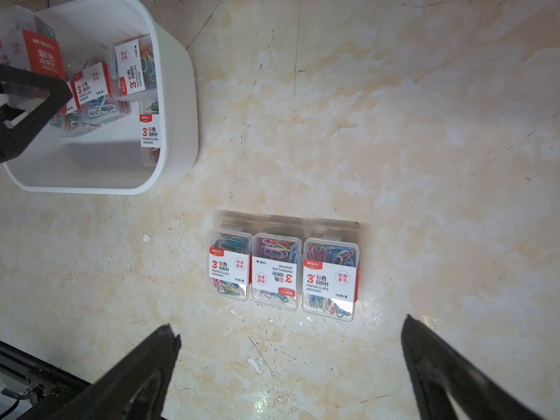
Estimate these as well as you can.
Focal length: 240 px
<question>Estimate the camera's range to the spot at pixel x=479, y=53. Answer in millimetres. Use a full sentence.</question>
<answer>The range from the camera to the spot at pixel x=479, y=53 is 176 millimetres.</answer>
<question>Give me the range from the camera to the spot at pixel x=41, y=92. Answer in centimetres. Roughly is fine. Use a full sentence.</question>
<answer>Along the camera's viewing axis, the spot at pixel x=41, y=92 is 21 centimetres out.</answer>
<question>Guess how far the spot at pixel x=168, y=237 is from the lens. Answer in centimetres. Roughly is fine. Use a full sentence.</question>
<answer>In this image, the depth of the spot at pixel x=168, y=237 is roughly 31 centimetres.</answer>
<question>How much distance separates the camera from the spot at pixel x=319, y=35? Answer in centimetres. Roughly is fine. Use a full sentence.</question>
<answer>The distance between the lens and the spot at pixel x=319, y=35 is 21 centimetres.</answer>
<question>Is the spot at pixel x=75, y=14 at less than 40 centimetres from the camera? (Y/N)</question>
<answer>Y</answer>
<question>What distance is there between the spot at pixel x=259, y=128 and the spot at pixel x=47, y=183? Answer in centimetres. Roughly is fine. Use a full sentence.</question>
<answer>The 3D distance between the spot at pixel x=259, y=128 and the spot at pixel x=47, y=183 comes to 26 centimetres.</answer>
